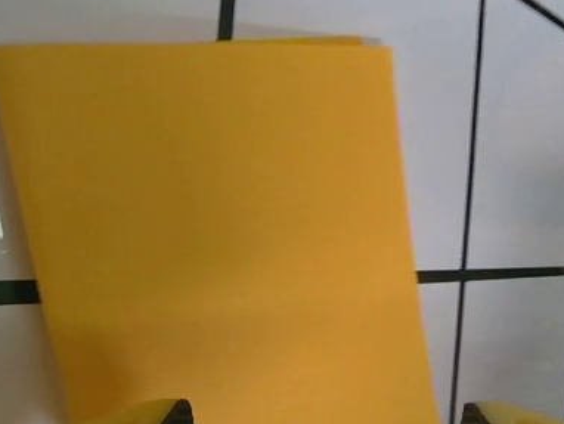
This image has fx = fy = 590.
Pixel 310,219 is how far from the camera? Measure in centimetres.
roughly 13.6 centimetres
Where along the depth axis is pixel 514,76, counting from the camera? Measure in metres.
roughly 0.204 metres
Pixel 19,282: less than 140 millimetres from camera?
yes
